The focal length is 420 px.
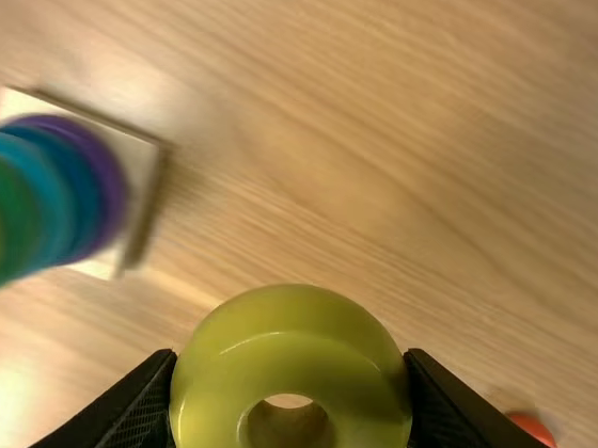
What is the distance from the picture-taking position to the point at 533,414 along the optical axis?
0.905 feet

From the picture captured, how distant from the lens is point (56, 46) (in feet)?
0.72

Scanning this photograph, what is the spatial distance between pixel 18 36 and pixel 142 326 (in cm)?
18.1

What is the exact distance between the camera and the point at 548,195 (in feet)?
0.79

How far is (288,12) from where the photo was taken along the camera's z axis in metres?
0.22

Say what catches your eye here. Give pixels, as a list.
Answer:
- orange ring (532, 431)

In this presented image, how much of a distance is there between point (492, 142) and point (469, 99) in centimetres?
2.8

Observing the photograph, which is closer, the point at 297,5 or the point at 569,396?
the point at 297,5

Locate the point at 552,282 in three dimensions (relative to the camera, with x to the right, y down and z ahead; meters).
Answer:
(0.154, 0.035, 0.253)

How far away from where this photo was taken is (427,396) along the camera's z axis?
0.254 feet

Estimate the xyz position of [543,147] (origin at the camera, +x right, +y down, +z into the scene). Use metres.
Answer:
(0.136, -0.043, 0.233)

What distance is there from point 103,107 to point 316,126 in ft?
0.39

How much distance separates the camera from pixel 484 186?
0.782 feet

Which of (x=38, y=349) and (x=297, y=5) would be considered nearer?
(x=297, y=5)

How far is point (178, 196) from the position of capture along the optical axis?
240mm

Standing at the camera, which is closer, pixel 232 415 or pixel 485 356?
pixel 232 415

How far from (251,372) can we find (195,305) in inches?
7.59

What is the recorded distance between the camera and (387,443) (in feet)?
0.26
